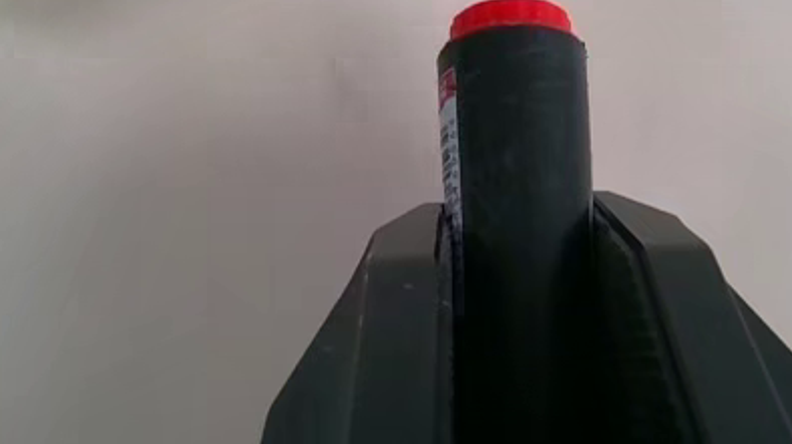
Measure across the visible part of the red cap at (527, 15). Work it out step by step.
Physical size ≈ 1.4 cm
Endpoints: (456, 19), (568, 13)
Size in the image = √((568 - 456)² + (19 - 13)²) = 112 px
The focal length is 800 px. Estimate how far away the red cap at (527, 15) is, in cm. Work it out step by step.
Depth = focal length × physical size / size in the image = 800 × 1.4 / 112 = 10.0 cm
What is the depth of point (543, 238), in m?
0.082
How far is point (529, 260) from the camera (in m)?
0.081
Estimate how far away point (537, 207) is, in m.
0.083
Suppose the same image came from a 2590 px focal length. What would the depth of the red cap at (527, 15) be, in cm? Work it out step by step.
Depth = focal length × physical size / size in the image = 2590 × 1.4 / 112 = 32.4 cm
